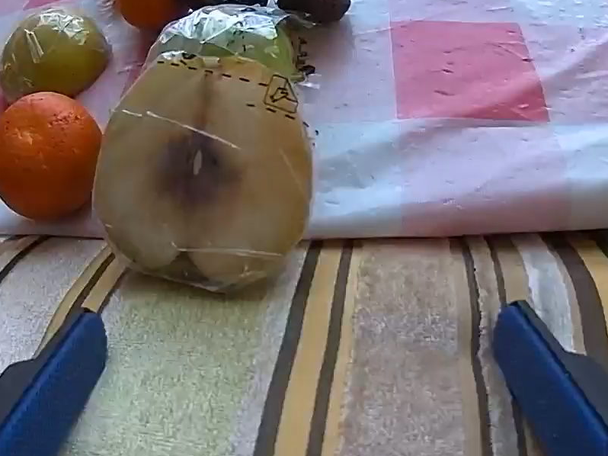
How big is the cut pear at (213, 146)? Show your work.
Actual size ≈ 6.1 cm
Edges: (181, 278), (236, 57)
Size in pixels = √((236 − 181)² + (278 − 57)²) = 228 px
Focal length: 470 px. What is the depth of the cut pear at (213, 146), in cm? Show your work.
Distance = focal length × actual size / size in pixels = 470 × 6.1 / 228 = 12.6 cm
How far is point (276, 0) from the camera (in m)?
0.178
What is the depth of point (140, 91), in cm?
12.1
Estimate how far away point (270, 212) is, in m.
0.118
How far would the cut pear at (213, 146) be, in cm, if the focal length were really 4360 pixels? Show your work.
Distance = focal length × actual size / size in pixels = 4360 × 6.1 / 228 = 116.6 cm
